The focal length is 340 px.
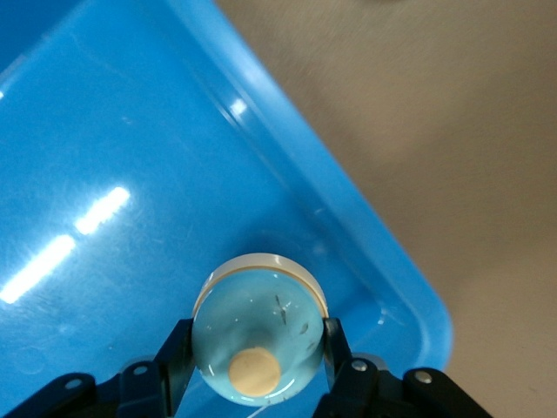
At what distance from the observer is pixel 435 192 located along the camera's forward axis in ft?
0.57

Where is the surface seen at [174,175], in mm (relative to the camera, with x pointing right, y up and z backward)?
(-51, 17, -163)

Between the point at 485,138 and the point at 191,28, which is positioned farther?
the point at 485,138

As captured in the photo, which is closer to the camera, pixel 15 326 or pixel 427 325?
pixel 427 325

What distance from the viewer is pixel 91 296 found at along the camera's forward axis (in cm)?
17.3

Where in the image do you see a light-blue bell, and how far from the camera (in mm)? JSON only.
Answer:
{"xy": [258, 336], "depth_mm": 125}

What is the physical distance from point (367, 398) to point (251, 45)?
147mm

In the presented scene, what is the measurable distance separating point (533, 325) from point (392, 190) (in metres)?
0.12

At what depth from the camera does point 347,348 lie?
12.7 centimetres

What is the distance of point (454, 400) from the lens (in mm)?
94

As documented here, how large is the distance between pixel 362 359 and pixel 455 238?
0.10m

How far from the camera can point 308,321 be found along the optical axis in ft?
0.43

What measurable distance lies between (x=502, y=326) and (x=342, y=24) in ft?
0.60

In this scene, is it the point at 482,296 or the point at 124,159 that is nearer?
the point at 124,159

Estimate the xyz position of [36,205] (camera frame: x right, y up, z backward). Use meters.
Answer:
(-0.118, 0.003, -0.162)

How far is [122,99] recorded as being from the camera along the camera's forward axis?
154 millimetres

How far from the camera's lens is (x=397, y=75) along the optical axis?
6.31 inches

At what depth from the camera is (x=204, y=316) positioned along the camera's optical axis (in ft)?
0.44
